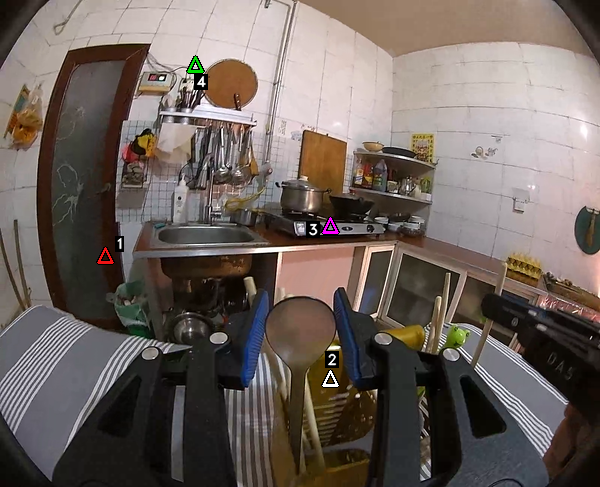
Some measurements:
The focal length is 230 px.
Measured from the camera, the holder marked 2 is 15 centimetres away.
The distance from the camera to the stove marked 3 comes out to 123 centimetres.
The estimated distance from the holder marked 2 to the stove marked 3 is 110 centimetres.
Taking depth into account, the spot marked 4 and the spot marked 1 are 129 centimetres apart.
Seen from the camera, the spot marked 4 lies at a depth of 102 centimetres.
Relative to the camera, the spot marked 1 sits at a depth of 103 centimetres.
